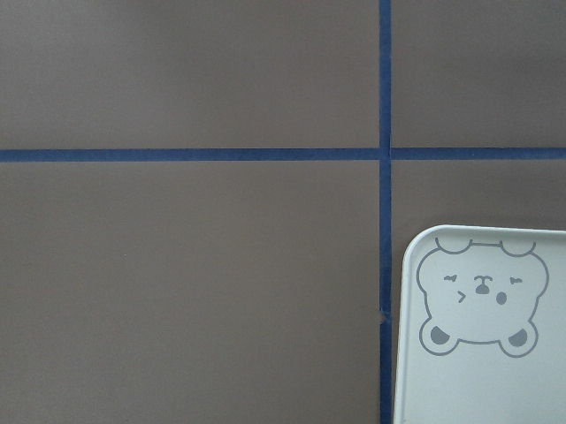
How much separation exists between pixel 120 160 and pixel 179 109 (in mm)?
63

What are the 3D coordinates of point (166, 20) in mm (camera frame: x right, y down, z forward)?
(-95, -157, 333)

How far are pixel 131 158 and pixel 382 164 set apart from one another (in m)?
0.206

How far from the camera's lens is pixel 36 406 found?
0.336m

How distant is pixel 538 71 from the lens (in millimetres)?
343

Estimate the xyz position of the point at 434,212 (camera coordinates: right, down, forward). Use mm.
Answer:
(126, -2, 343)

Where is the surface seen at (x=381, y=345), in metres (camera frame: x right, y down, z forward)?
(0.082, 0.110, 0.343)

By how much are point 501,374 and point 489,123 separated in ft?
0.693

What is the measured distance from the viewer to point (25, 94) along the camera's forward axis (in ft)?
1.086

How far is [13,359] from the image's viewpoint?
0.335m

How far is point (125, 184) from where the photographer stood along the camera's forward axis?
335 millimetres

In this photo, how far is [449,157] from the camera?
1.124 ft

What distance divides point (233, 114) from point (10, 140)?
18.1 cm

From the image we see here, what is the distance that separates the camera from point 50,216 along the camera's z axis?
33.3 centimetres

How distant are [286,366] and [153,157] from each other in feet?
0.669

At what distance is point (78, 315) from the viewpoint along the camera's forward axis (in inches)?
13.21

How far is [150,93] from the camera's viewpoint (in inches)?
13.15

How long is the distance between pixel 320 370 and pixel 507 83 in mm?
286
